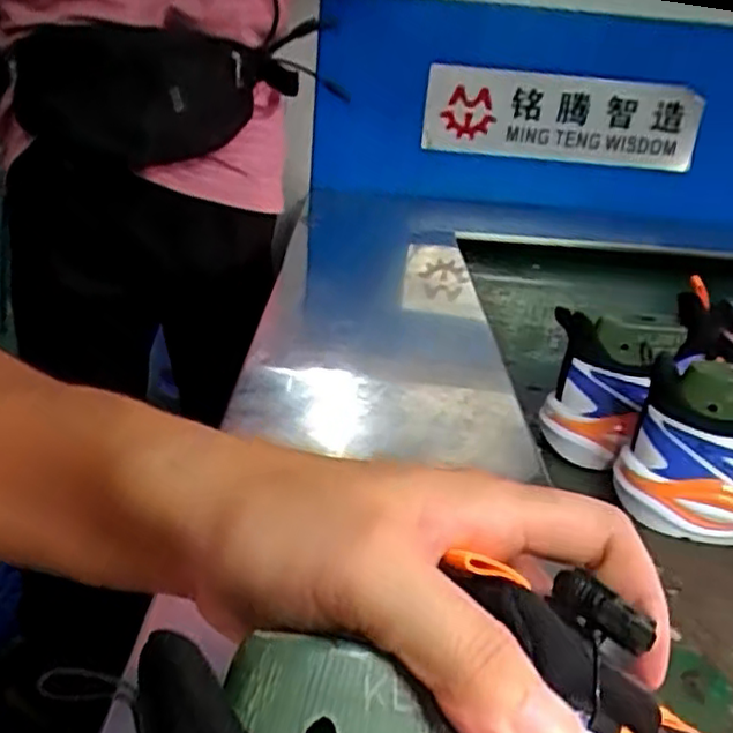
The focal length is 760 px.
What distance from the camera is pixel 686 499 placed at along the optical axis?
20.22 inches

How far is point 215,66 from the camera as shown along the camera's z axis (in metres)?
0.88

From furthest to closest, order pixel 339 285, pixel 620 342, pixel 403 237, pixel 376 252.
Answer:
pixel 339 285 → pixel 376 252 → pixel 403 237 → pixel 620 342

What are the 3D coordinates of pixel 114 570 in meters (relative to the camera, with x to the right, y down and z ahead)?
(-0.078, 0.063, 0.236)

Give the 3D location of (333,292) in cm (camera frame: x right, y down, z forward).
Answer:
(-8.4, -18.5, 190.0)

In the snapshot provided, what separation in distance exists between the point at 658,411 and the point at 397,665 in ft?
1.28

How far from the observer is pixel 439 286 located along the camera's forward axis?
1455 millimetres

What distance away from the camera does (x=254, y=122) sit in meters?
1.02

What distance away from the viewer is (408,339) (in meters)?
1.76

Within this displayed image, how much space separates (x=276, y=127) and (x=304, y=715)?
0.99 meters

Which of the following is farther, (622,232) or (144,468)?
(622,232)

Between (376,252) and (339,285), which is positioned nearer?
(376,252)

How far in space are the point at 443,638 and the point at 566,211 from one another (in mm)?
1281

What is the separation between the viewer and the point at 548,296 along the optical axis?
117.6 cm

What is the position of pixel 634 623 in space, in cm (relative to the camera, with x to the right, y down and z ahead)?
(6.7, 6.4, 19.1)

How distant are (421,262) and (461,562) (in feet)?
4.16

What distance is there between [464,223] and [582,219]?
10.83 inches

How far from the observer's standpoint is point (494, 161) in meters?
1.35

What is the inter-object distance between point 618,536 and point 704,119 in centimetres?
115.5

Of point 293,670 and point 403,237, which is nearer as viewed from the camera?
point 293,670

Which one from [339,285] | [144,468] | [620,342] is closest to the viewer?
[144,468]

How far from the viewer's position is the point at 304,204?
1.78m

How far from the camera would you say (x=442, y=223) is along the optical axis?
122.9 centimetres
